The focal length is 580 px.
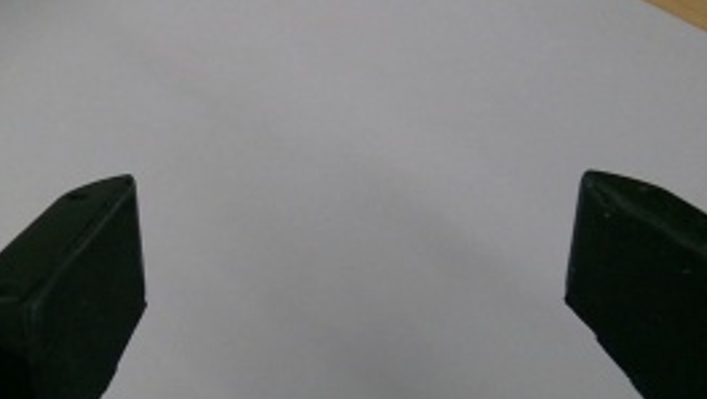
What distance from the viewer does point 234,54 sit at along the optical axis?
0.263 m

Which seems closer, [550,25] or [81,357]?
[81,357]

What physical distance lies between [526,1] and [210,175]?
0.187m

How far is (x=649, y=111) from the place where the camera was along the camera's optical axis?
0.282 metres

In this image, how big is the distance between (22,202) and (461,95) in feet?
0.634

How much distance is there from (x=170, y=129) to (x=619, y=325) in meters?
0.198

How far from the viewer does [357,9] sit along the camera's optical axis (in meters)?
0.285

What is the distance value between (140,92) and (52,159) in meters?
0.047

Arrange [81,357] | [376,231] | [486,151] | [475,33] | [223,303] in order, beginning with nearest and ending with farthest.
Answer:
[81,357]
[223,303]
[376,231]
[486,151]
[475,33]

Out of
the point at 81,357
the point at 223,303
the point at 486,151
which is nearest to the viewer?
the point at 81,357

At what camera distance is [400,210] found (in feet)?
0.791

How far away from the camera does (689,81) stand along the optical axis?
293 mm

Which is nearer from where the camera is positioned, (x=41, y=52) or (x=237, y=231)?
(x=237, y=231)

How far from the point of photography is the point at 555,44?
293 mm

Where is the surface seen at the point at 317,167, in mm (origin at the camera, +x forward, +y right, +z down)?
(244, -16, -14)

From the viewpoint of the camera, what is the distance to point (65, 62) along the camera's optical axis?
0.816 feet

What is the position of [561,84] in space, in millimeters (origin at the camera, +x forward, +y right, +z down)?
(282, 98, -55)

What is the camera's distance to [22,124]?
0.233m

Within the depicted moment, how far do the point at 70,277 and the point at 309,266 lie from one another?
0.158 meters

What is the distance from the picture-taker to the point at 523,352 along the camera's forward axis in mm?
223

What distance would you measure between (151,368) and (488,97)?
0.605ft

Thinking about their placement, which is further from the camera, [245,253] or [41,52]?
[41,52]

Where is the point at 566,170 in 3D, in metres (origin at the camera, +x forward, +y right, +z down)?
(0.261, 0.092, -0.013)
